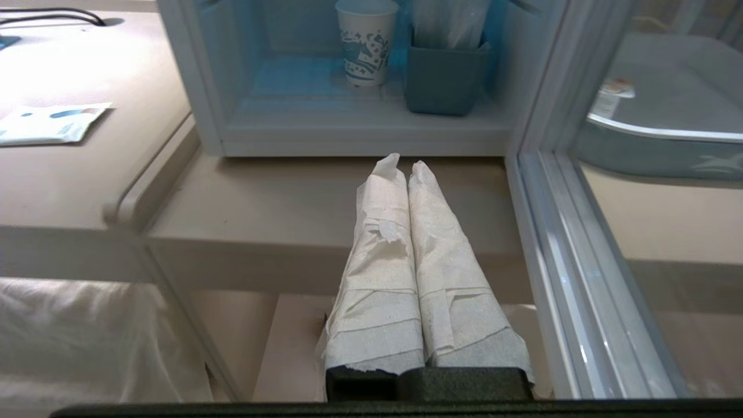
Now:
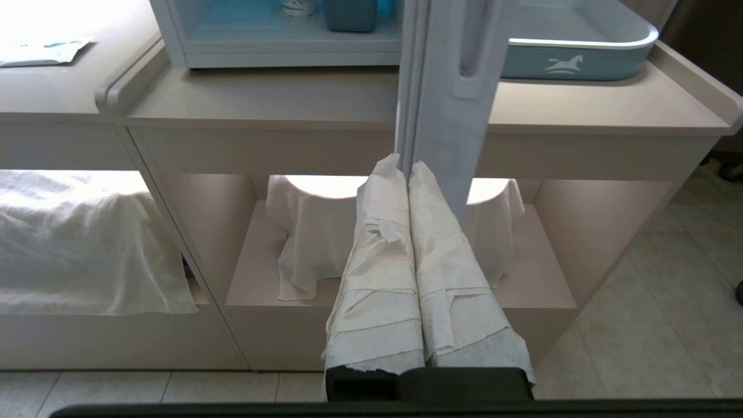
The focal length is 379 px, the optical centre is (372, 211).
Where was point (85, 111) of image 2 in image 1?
[92, 225]
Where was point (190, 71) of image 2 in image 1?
[227, 159]
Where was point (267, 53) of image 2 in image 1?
[329, 141]
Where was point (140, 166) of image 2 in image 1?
[159, 281]
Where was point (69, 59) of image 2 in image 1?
[79, 137]
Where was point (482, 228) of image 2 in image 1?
hidden
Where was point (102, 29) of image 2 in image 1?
[122, 89]
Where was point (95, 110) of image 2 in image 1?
[103, 226]
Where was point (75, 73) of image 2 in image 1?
[85, 154]
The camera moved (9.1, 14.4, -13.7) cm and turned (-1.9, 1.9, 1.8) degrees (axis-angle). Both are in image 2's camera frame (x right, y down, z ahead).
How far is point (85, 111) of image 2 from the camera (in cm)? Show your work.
Match in image 1: (92, 225)
Lens distortion: small
With the camera's turn undone = (92, 225) rotated by (1.9, -1.9, -1.8) degrees = (73, 222)
Disparity in y = 222 − 111 = 111 px
Pixels from centre = 222 − 211 = 11 px
Depth = (focal length × move down − pixels from centre × move ahead) / disparity = (379 × 14.4 − 11 × (-13.7)) / 111 = (5457.6 − (-150.7)) / 111 = 5608.3 / 111 = 50.5 cm
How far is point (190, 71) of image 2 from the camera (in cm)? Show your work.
Match in image 1: (227, 159)
Lens distortion: small
With the camera's turn undone = (227, 159) rotated by (1.9, -1.9, -1.8) degrees = (210, 150)
Disparity in y = 150 − 71 = 79 px
Pixels from centre = 150 − 211 = -61 px
Depth = (focal length × move down − pixels from centre × move ahead) / disparity = (379 × 14.4 − (-61) × (-13.7)) / 79 = (5457.6 − 835.7) / 79 = 4621.9 / 79 = 58.5 cm
